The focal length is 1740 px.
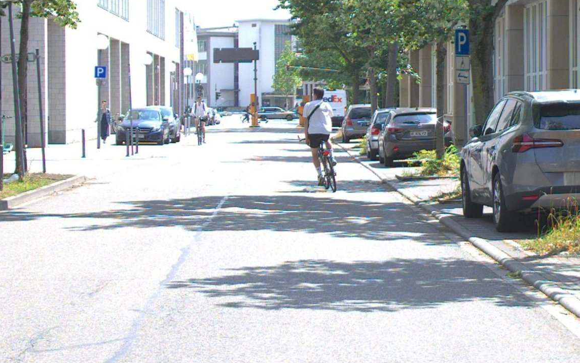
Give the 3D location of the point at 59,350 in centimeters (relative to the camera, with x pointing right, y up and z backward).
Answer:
(-142, -103, -1080)

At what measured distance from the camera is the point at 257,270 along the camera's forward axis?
15.8 meters

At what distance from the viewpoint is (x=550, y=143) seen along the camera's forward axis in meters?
19.5

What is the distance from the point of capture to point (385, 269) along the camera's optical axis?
15988 millimetres

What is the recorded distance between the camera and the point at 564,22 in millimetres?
39923

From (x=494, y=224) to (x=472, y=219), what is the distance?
1.06 meters

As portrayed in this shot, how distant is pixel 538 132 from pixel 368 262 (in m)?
3.70

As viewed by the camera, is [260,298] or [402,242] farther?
[402,242]

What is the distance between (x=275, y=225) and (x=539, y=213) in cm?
342

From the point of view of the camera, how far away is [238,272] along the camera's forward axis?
51.2 feet

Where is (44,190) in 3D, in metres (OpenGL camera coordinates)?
(-4.21, -0.16, -29.95)

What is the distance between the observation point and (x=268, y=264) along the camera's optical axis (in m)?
16.4

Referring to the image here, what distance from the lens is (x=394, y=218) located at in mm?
23546

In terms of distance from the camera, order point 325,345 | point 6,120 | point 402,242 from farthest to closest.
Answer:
point 6,120, point 402,242, point 325,345

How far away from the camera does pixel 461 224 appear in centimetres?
2228

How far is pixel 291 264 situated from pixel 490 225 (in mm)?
5571

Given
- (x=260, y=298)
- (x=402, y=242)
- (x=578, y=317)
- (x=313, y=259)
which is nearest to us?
(x=578, y=317)

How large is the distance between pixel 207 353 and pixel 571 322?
2907mm

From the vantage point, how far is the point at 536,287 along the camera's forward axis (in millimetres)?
14465

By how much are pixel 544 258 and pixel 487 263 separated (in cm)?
57

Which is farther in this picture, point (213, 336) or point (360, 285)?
point (360, 285)

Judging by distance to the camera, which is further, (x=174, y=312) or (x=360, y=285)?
(x=360, y=285)

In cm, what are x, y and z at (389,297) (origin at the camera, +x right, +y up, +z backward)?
(77, -90, -1358)
